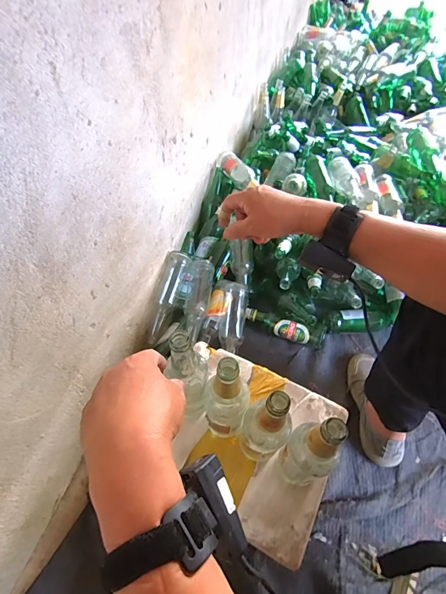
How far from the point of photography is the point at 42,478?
2.183 ft

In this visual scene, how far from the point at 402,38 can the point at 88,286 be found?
6.668ft

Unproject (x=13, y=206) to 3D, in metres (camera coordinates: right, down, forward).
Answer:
(-0.273, -0.118, 0.441)

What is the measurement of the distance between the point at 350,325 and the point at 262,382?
0.428m

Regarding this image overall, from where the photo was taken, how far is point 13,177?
1.402ft

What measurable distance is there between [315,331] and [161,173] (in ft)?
1.877

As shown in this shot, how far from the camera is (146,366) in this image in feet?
1.002

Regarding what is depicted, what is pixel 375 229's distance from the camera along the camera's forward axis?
409mm

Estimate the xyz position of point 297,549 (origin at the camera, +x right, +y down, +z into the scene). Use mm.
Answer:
(112, 380, 511)

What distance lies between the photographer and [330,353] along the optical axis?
3.118 ft

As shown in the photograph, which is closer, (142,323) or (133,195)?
(133,195)

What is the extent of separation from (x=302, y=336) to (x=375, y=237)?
1.789ft

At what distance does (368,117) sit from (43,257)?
1.467m

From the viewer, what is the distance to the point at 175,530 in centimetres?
20.9

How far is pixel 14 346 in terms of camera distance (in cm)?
50.5

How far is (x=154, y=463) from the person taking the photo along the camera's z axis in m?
0.227

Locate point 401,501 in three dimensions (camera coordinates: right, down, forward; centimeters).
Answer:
(38.9, 44.5, 73.7)

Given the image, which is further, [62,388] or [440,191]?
[440,191]

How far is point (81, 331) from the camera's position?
0.664 m

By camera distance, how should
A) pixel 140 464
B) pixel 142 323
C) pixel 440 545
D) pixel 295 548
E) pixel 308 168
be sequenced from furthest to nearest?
1. pixel 308 168
2. pixel 142 323
3. pixel 295 548
4. pixel 440 545
5. pixel 140 464

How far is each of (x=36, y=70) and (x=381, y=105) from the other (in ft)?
5.171

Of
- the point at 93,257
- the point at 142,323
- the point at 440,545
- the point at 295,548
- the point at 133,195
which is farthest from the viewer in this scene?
the point at 142,323

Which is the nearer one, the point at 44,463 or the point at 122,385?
the point at 122,385
